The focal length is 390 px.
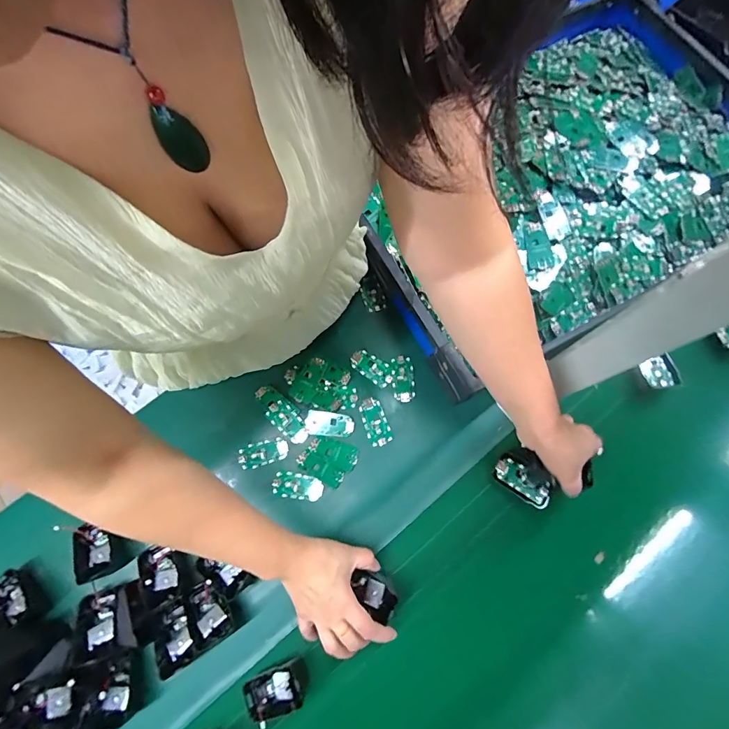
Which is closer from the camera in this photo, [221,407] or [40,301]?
[40,301]

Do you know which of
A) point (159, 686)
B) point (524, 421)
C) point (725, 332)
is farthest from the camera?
point (725, 332)

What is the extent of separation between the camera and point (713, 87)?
1.927 feet

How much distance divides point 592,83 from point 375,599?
79.9cm

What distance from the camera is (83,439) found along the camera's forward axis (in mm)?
270

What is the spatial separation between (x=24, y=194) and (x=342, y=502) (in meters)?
0.435

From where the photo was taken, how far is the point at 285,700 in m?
0.435

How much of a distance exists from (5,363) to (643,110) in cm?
81.2

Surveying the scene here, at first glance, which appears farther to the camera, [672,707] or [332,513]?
[672,707]

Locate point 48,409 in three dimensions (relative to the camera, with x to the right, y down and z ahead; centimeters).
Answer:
(-19.7, 2.8, 24.8)

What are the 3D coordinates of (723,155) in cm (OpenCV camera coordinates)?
(53.4, -31.0, 57.3)

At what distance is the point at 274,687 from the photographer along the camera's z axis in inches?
17.32

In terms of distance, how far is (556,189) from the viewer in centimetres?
54.0

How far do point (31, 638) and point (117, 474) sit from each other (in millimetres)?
353

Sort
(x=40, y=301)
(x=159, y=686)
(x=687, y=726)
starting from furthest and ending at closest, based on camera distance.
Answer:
(x=687, y=726) → (x=159, y=686) → (x=40, y=301)

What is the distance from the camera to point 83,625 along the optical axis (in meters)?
0.451

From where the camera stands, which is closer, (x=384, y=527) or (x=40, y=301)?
(x=40, y=301)

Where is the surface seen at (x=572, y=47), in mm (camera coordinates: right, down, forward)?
(337, -509, 627)

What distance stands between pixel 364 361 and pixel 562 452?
273mm

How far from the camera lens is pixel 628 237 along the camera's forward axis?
0.525 metres

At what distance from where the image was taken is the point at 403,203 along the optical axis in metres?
0.276

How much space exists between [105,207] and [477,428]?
46.9 cm

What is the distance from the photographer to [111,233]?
0.167 meters
